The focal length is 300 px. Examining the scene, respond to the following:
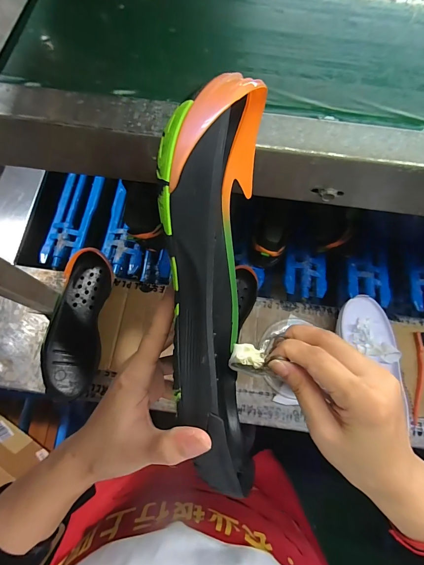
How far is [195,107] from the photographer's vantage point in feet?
0.523

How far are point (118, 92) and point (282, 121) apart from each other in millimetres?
158

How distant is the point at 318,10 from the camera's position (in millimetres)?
331

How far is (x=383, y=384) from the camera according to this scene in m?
0.199

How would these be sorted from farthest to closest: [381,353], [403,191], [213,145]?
[381,353] > [403,191] > [213,145]

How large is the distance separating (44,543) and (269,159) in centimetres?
38.0

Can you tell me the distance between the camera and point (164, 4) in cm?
32.6

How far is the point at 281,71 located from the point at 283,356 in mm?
274

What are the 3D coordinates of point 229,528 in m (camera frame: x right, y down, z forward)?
(0.019, 0.270, 0.331)

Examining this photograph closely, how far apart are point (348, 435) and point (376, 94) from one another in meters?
0.306

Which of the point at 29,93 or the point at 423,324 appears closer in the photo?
the point at 29,93

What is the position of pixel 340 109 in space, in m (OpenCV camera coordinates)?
(0.121, -0.162, 0.283)

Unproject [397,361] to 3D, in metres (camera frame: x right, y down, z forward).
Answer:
(0.317, 0.135, 0.515)

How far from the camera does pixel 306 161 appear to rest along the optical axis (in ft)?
0.933

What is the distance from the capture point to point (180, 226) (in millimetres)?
174

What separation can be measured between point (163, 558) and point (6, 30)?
0.487 metres

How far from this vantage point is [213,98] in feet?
0.526

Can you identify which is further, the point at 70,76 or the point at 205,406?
the point at 70,76

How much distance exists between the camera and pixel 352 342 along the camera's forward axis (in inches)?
20.95

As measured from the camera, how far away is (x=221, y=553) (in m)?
0.239

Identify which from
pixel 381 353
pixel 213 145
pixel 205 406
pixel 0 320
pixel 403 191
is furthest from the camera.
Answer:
pixel 0 320

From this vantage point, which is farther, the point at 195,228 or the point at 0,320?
the point at 0,320

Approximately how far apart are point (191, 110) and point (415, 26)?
345mm
